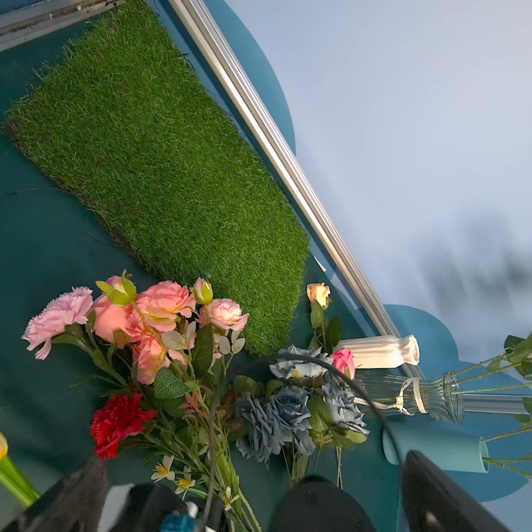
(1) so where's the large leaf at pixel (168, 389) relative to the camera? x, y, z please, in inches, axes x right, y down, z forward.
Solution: (-3.3, 3.7, 11.6)
